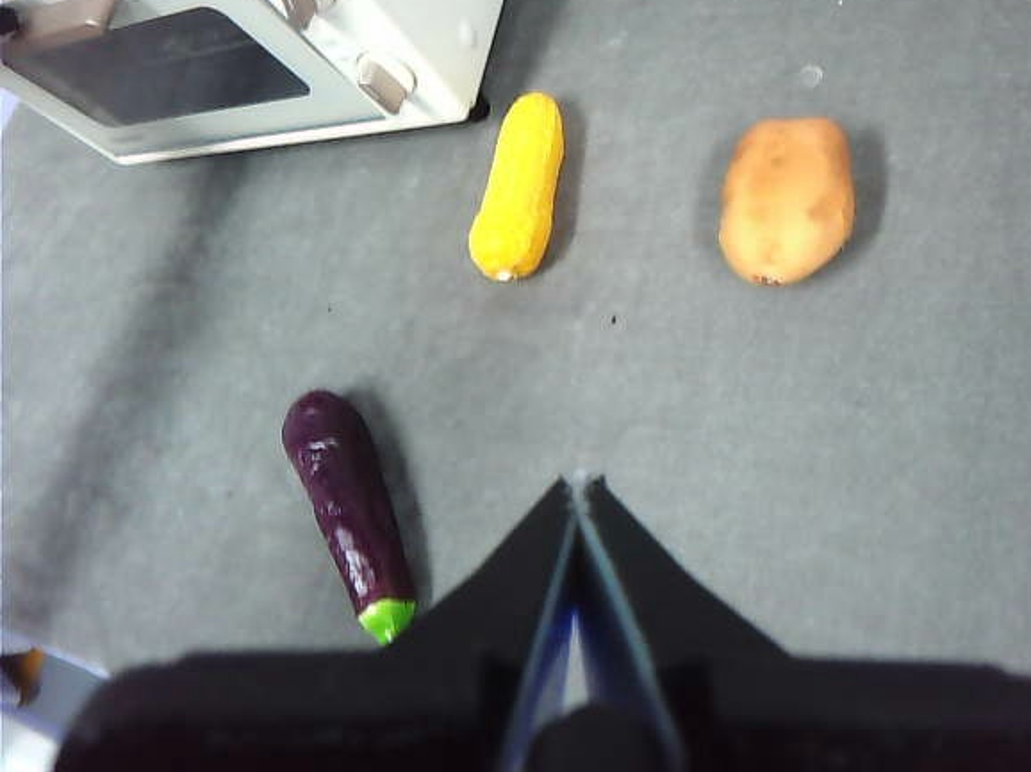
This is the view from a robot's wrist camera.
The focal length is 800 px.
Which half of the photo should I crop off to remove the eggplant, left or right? Left
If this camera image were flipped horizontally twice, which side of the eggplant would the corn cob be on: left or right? Right
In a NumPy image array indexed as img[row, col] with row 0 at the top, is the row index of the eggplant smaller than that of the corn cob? No
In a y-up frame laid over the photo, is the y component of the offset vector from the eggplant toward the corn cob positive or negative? Positive
